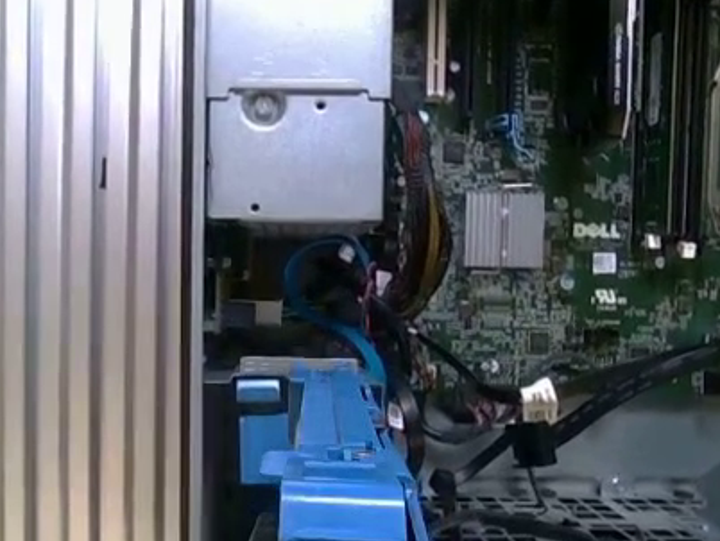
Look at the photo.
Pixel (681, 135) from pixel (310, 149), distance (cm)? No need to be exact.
24cm
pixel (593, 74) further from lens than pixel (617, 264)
no
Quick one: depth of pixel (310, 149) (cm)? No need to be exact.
25cm
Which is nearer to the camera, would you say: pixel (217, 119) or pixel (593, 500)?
pixel (217, 119)
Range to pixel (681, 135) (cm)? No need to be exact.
41cm
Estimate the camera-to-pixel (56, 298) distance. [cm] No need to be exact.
40cm
